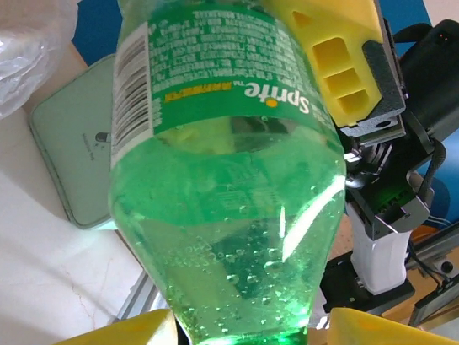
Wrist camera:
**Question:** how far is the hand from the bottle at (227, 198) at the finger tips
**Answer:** ~4.7 centimeters

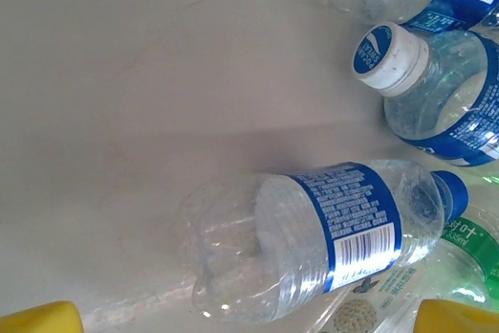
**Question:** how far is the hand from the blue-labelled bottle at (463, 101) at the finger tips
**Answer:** ~14.8 centimeters

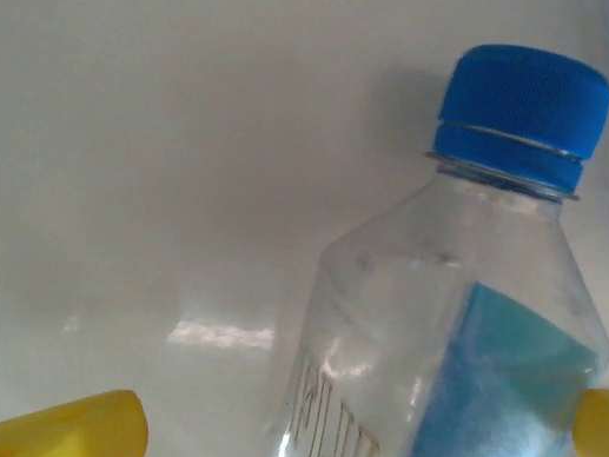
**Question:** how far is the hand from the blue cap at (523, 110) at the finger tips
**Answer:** ~6.5 centimeters

